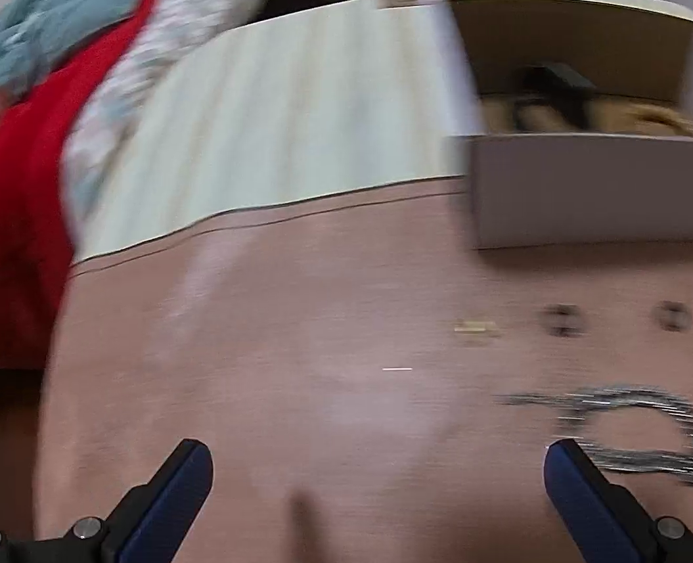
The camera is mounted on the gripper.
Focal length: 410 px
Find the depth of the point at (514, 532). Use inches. 4.7
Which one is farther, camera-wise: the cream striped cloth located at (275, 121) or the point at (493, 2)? cream striped cloth located at (275, 121)
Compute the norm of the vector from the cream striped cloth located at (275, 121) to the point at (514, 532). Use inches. 10.8
